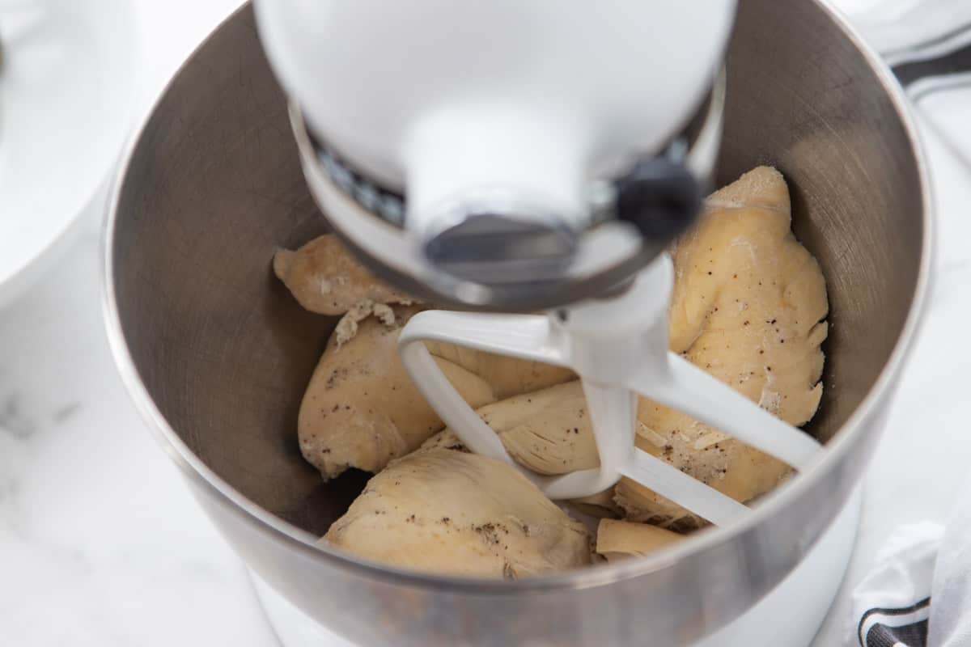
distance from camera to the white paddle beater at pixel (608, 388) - 492mm.
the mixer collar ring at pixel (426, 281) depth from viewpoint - 392mm.
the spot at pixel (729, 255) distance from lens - 586mm.
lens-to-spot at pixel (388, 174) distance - 381mm.
